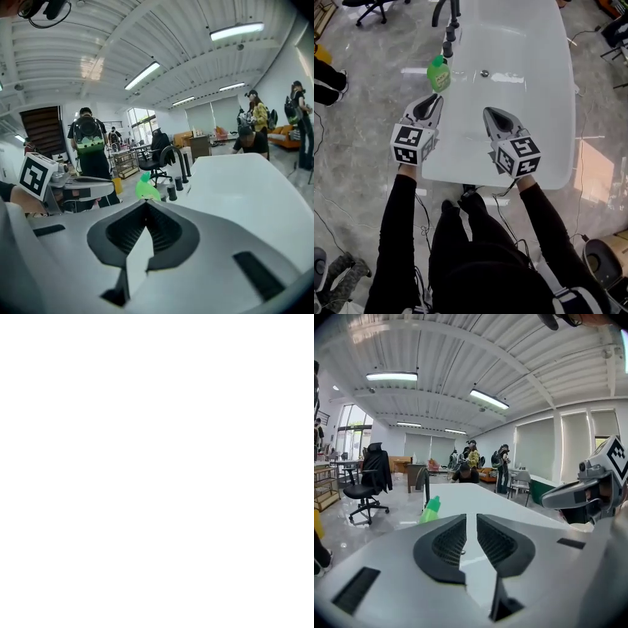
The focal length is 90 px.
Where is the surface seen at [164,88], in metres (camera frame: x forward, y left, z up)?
(3.322, -0.367, 2.853)

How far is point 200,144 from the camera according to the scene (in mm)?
2343

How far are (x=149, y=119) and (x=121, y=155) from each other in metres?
2.881

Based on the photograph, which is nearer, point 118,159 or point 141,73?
point 141,73

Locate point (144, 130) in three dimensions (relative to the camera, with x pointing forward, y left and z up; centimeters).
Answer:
(485.8, 70.5, 143.1)

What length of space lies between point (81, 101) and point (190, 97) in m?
4.629

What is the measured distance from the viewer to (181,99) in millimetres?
4270

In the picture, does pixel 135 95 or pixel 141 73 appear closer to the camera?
pixel 141 73

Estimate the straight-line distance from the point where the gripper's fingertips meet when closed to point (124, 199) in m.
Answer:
1.847

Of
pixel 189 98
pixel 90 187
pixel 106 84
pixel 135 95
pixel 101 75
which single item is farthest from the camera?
pixel 189 98

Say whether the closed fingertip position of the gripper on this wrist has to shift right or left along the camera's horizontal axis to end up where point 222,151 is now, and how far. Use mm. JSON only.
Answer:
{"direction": "right", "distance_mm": 2714}

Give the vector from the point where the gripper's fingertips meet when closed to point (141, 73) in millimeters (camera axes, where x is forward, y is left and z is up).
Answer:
(1624, 296, 2066)

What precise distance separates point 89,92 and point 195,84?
4.161 m

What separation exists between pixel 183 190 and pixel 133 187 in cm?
175.0

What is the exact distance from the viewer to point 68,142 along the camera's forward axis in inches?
73.69

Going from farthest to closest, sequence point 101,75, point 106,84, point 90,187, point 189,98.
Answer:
point 189,98
point 106,84
point 101,75
point 90,187

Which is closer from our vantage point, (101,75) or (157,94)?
(101,75)

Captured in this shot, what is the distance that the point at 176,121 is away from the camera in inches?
197.46

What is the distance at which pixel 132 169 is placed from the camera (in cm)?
311.7

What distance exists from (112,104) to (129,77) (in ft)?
4.259

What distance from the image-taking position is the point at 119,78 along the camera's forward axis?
2.029m

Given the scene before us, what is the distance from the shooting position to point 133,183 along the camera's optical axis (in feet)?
7.499

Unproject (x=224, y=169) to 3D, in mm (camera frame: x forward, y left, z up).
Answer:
(703, -570, -113)

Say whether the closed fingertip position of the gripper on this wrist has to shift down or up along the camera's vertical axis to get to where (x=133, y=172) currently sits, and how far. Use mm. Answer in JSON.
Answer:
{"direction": "down", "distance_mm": 456}

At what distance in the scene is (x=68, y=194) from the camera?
10.7 cm

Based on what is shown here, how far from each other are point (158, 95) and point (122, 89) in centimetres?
185.7

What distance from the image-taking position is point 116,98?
2988 millimetres
